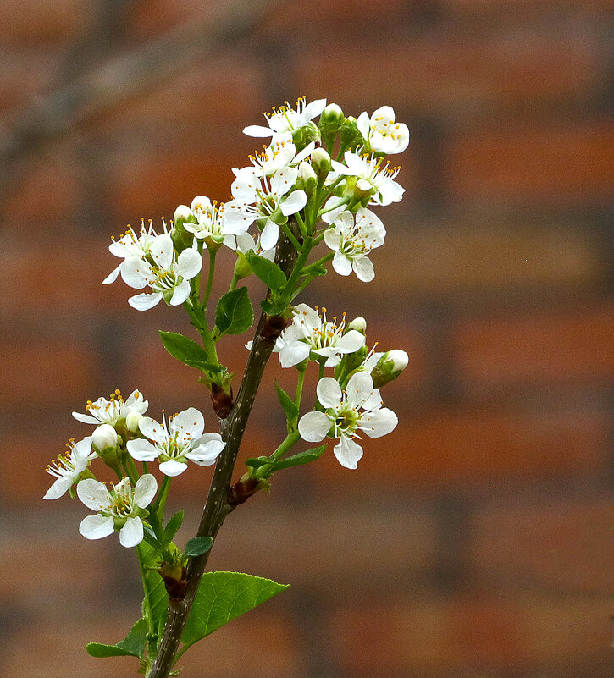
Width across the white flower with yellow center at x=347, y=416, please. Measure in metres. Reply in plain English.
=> The white flower with yellow center at x=347, y=416: about 0.017 m.
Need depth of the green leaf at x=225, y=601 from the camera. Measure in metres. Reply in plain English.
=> Close to 0.264 m.
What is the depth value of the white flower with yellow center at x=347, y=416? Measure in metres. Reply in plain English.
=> I'd estimate 0.256 m.
